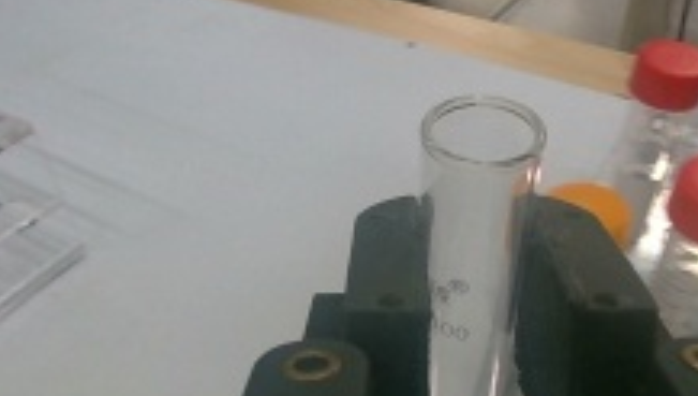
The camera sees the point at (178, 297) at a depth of 0.314m.
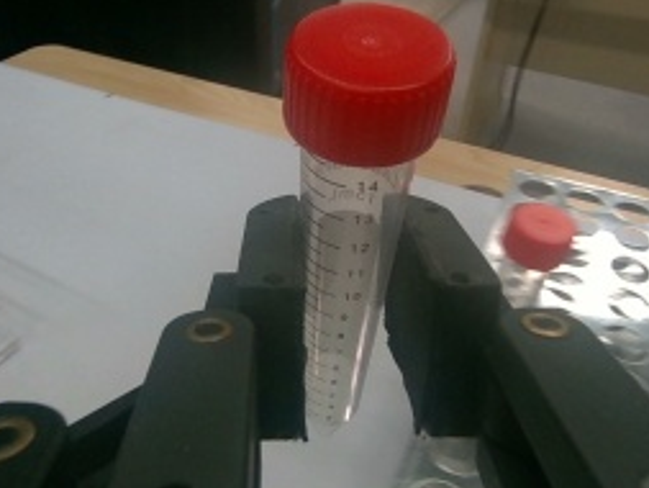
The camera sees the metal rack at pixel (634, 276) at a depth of 0.249m.
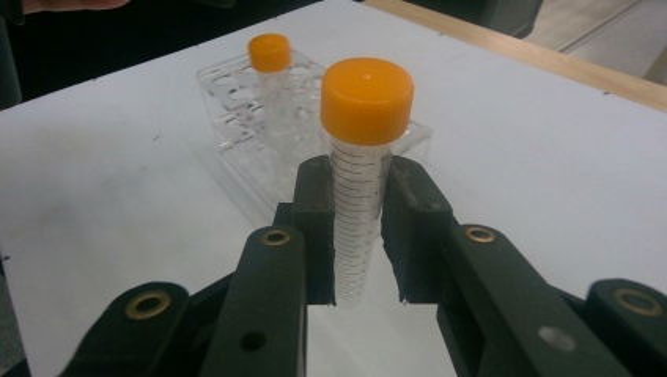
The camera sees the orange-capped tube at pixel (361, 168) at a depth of 0.083m.
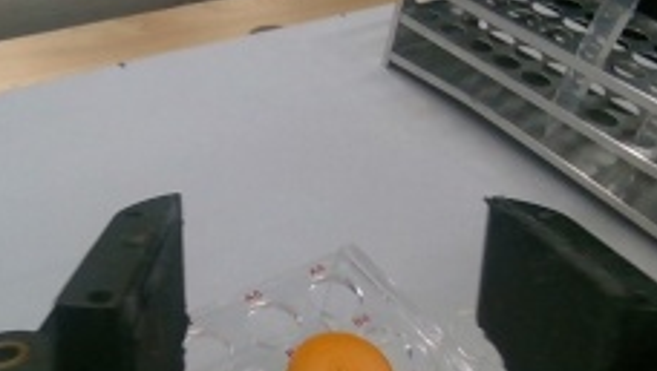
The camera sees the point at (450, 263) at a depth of 0.323m.
